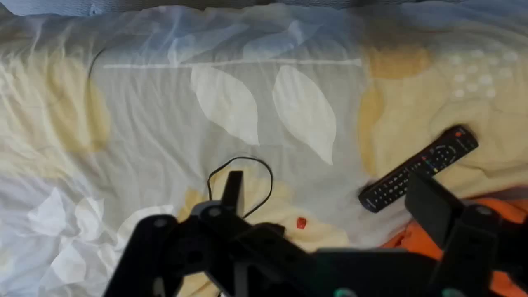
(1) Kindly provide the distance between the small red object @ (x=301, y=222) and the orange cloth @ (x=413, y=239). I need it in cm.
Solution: My estimate is 20.6 cm.
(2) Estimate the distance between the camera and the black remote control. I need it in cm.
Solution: It's 48.3 cm away.
